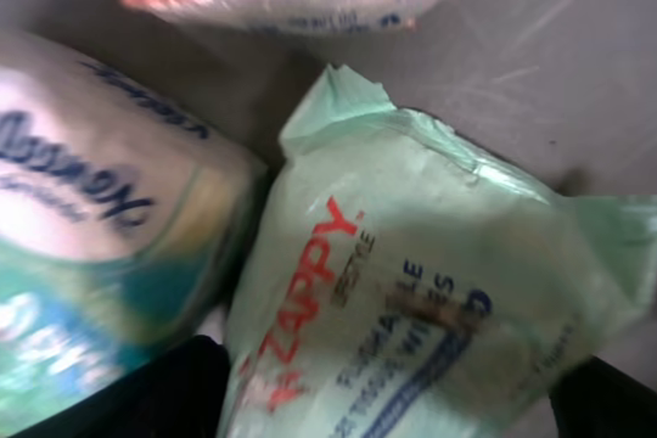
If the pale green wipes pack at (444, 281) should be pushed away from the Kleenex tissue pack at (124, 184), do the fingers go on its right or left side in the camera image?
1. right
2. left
2. left
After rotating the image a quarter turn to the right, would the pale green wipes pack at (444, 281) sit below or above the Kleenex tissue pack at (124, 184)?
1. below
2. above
1. below
